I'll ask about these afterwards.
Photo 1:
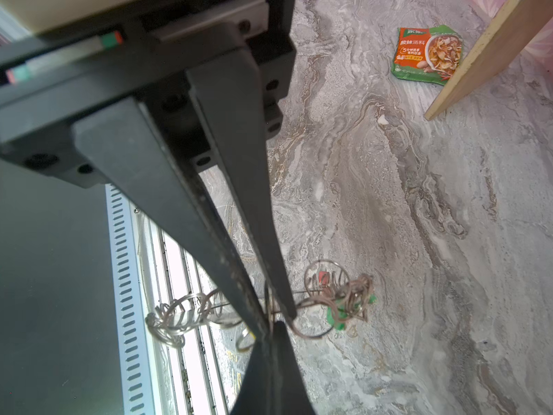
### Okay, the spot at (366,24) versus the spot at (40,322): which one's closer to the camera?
spot at (40,322)

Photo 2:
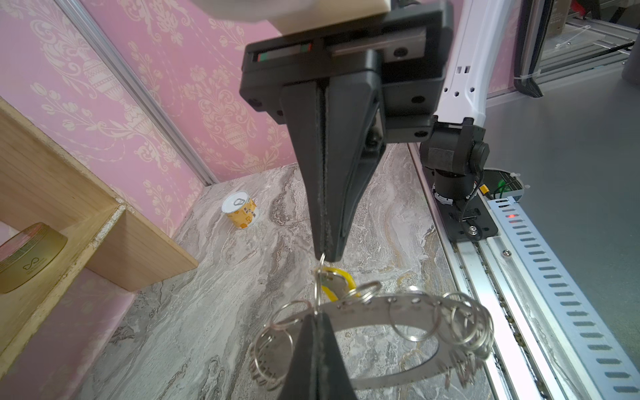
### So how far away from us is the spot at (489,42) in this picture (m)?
0.296

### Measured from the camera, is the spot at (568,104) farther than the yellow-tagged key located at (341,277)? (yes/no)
yes

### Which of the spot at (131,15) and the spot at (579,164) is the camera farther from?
spot at (131,15)

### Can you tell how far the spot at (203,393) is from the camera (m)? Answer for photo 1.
0.313

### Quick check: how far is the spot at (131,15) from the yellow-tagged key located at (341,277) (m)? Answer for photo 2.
0.807

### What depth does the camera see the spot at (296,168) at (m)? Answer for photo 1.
0.410

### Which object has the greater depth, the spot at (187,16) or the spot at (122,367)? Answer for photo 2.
spot at (187,16)

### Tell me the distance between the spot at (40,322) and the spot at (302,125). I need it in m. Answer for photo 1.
0.521

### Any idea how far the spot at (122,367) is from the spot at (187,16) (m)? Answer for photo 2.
0.742

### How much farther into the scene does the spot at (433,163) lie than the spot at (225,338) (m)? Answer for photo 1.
0.067

